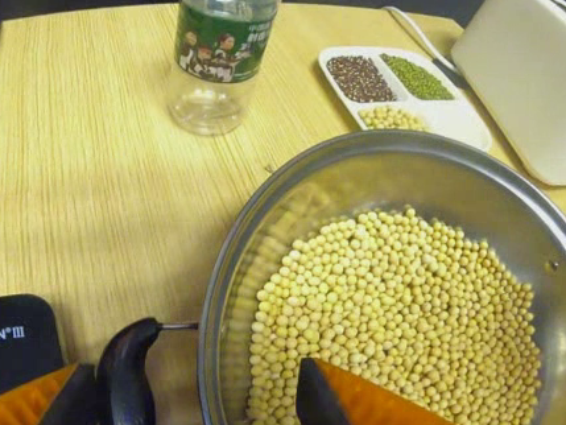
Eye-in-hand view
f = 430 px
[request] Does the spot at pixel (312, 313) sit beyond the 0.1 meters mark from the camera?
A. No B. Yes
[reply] B
